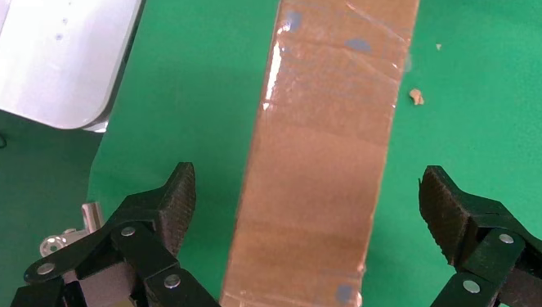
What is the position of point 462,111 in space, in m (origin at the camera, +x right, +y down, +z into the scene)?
(0.220, -0.048, 0.398)

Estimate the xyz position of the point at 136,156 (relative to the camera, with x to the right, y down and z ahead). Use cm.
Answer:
(-15.3, 0.4, 41.6)

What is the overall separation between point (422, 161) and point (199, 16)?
304mm

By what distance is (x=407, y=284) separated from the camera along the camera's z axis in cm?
39.7

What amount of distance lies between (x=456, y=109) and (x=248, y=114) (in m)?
0.24

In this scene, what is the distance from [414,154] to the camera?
0.40 meters

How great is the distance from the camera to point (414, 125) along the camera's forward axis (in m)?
0.40

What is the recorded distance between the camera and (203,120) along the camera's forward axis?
1.344 ft

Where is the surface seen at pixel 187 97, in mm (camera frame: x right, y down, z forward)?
(-94, -64, 412)

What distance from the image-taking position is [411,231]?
39.9cm

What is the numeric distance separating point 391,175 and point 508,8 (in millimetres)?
237

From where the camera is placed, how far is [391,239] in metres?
0.40

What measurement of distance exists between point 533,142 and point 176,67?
418mm

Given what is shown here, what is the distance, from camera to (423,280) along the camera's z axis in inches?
15.57

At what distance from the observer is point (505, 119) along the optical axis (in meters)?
0.39

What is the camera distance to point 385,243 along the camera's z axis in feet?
1.31

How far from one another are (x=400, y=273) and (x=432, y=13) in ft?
0.98

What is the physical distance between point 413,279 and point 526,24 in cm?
32.0
